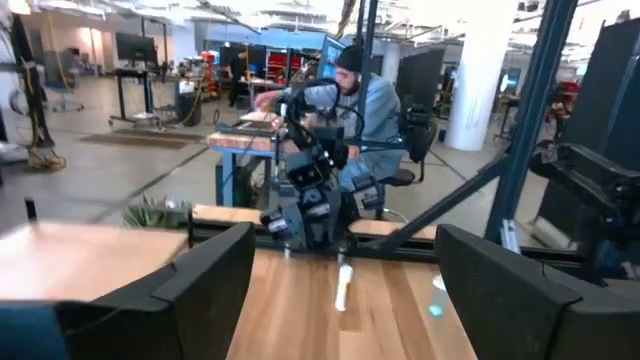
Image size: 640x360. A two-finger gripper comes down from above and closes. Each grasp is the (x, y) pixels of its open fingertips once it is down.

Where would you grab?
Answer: [[422, 286], [450, 306]]

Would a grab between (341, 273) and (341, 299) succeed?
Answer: Yes

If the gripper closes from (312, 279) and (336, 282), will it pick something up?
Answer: No

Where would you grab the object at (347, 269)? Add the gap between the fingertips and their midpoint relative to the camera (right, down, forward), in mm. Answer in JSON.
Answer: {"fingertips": [[332, 282], [356, 285]], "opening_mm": 38, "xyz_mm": [36, 158, 508]}

